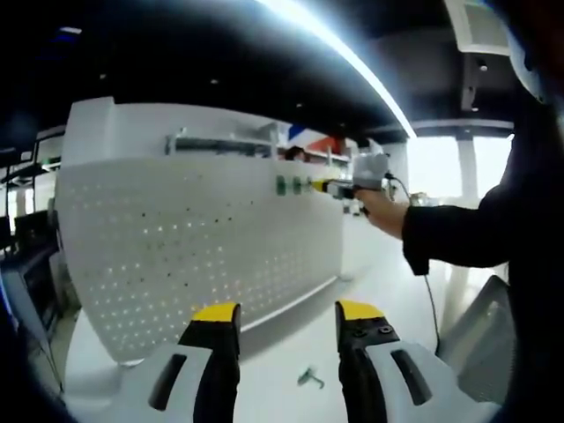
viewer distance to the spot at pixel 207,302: 30.7 centimetres
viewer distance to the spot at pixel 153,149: 202.6 centimetres
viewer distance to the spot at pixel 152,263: 23.8 centimetres
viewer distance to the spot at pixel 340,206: 59.0 centimetres
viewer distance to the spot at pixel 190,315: 28.1 centimetres
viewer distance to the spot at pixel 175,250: 26.6 centimetres
